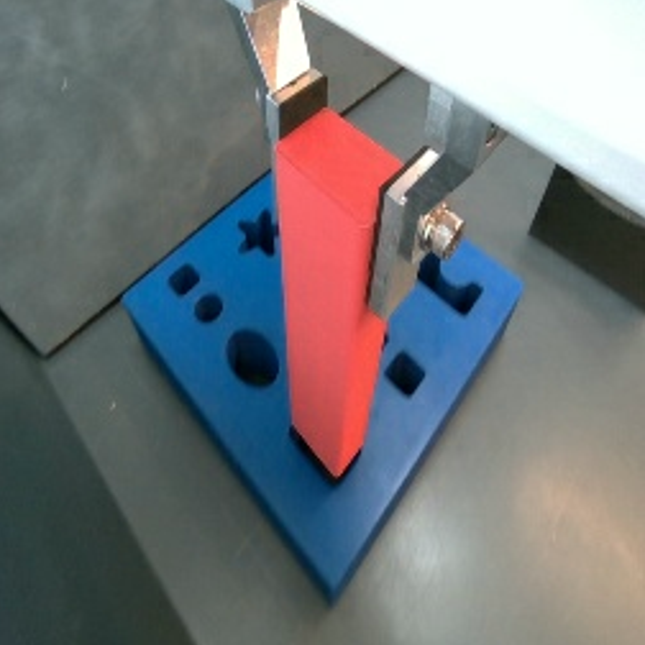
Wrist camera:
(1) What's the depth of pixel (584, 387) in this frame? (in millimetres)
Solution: 336mm
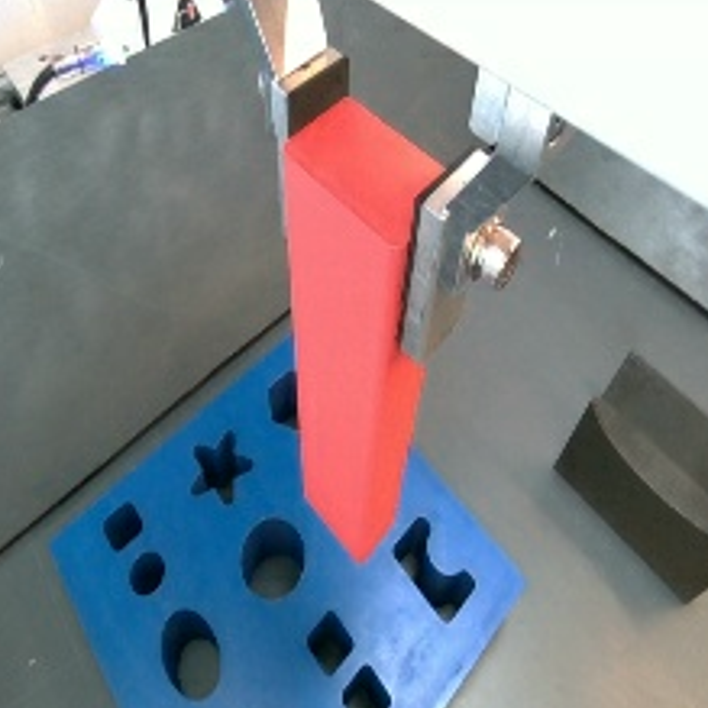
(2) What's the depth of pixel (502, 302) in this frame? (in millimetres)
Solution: 529mm
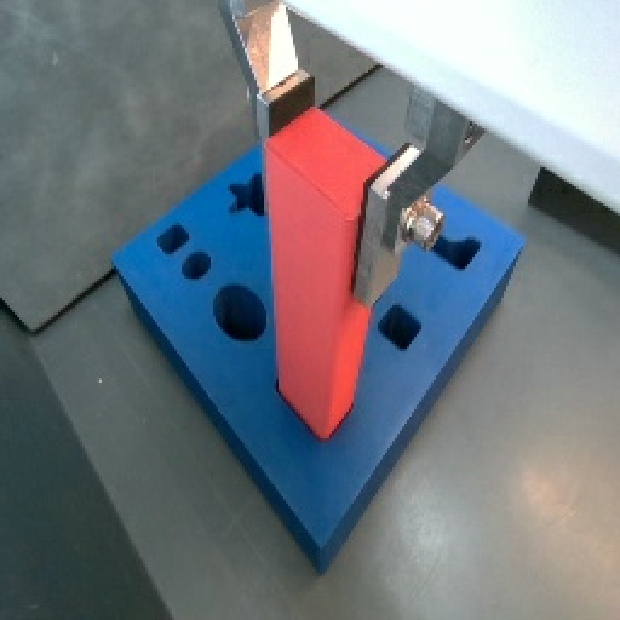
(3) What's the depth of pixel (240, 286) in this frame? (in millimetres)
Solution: 275mm
